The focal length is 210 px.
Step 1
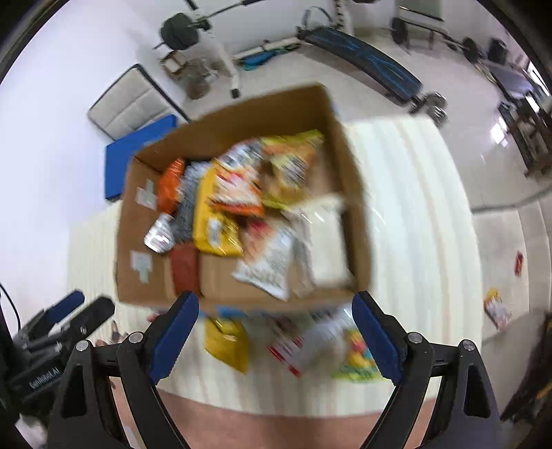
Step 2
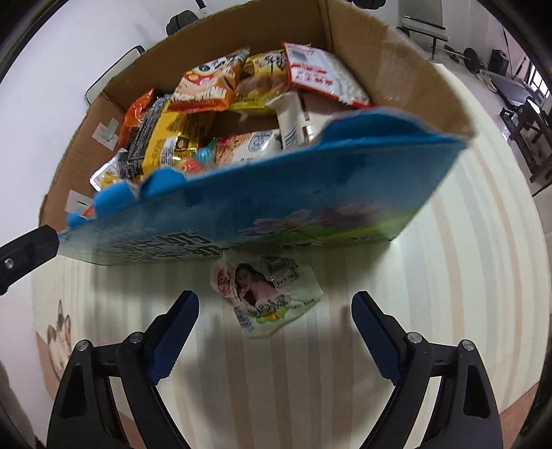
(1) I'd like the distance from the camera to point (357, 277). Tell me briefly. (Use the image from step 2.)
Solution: Roughly 15.1 centimetres.
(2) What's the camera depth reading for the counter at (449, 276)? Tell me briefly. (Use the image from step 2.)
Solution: Close to 13.1 centimetres.
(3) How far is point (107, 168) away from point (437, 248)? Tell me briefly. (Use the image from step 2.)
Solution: I get 39.1 centimetres.
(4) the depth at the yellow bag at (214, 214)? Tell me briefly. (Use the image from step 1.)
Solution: Maybe 32.0 centimetres.
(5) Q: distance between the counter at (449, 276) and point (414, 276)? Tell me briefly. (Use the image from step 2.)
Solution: 3.7 centimetres or so.
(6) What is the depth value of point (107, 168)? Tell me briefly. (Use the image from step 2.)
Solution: Looks like 22.0 centimetres.
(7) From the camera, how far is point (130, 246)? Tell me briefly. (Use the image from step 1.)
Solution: About 29.9 centimetres from the camera.
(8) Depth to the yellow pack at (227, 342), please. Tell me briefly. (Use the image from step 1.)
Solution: That's 27.6 centimetres.
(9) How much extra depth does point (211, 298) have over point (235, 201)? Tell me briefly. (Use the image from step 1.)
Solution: Around 4.7 centimetres, I think.
